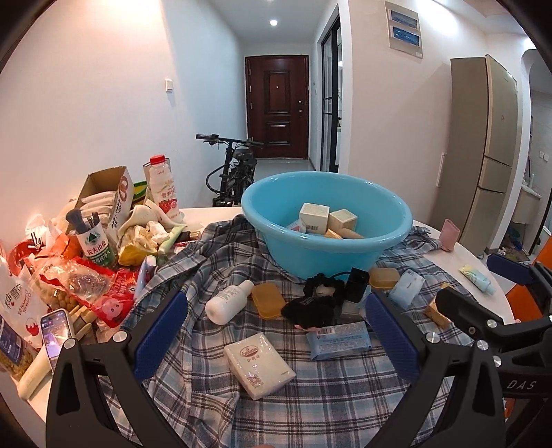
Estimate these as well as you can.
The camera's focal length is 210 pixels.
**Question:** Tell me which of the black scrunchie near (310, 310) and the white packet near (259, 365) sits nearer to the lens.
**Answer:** the white packet

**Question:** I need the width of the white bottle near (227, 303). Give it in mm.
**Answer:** 39 millimeters

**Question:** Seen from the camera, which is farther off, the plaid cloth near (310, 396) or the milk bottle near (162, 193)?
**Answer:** the milk bottle

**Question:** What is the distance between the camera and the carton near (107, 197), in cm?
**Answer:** 38.9 centimeters

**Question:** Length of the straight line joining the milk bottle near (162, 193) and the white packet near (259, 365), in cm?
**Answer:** 43.9 centimeters

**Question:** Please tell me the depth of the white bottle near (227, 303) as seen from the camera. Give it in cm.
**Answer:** 26.9 centimeters

